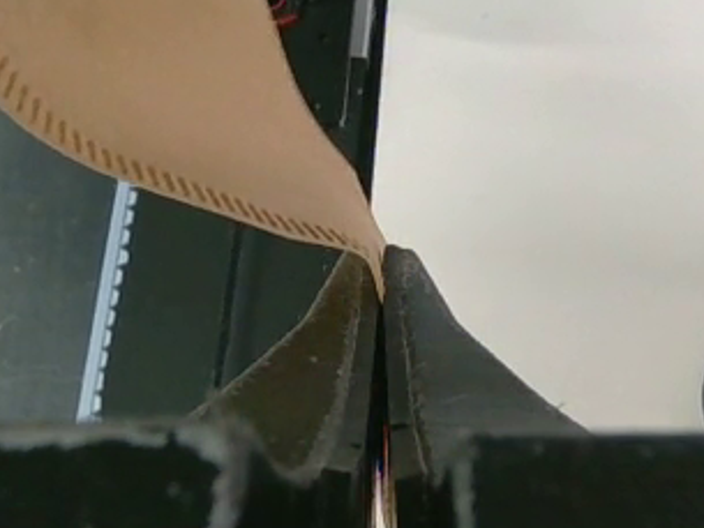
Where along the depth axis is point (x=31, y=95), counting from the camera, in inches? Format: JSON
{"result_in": 4.1}

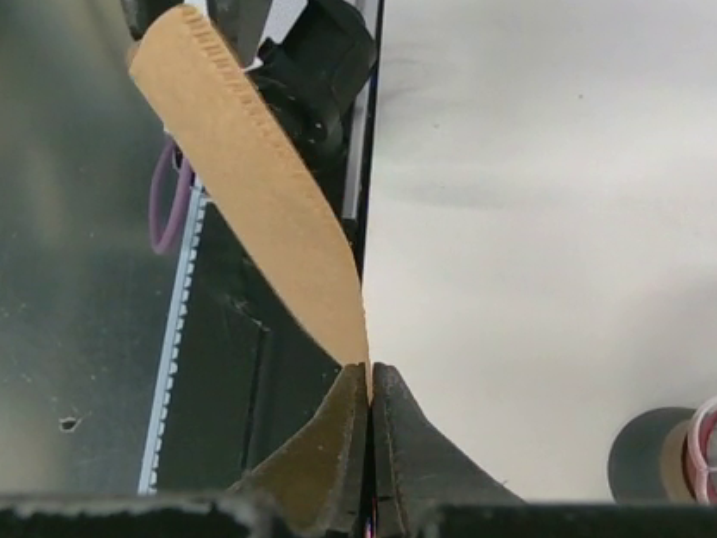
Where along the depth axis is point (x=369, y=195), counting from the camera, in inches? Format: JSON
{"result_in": 20.7}

